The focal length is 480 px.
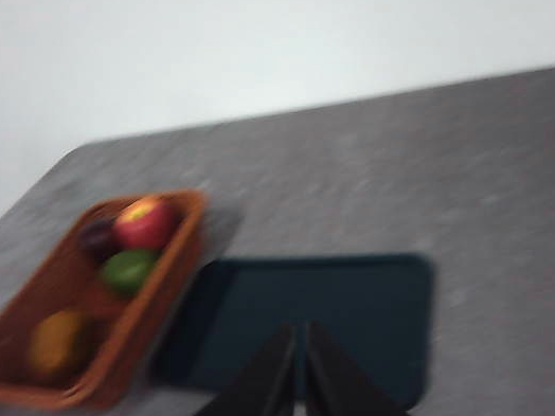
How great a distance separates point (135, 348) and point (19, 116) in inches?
30.31

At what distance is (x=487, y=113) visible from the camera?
0.61 meters

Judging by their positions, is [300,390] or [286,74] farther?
[286,74]

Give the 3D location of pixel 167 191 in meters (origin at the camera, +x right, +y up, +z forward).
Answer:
(-0.169, 0.026, 0.750)

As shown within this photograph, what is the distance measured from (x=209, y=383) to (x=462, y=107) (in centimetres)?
47.7

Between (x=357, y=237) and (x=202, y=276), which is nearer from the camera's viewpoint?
(x=357, y=237)

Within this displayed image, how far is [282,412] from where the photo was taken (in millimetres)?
95

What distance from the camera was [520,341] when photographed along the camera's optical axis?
363 millimetres

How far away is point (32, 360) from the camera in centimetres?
48.1

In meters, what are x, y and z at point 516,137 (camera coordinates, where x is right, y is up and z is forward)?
(0.279, 0.083, 0.552)

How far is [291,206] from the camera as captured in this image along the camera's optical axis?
60.3 cm

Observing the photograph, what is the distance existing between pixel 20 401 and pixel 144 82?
606 millimetres

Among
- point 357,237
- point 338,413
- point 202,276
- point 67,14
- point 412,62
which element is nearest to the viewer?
point 338,413

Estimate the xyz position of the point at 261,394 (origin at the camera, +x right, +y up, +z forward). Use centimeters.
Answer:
(-0.3, -3.3, 8.5)

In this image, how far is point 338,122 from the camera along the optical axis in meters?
0.73

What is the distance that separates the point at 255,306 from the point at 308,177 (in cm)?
21.9

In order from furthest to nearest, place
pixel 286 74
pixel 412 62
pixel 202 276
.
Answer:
pixel 286 74, pixel 412 62, pixel 202 276

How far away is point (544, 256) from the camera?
414mm

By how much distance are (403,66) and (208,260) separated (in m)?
0.41

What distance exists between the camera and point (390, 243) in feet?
1.61

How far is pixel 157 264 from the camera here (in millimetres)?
529

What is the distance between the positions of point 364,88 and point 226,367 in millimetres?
492

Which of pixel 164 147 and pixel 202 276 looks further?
pixel 164 147
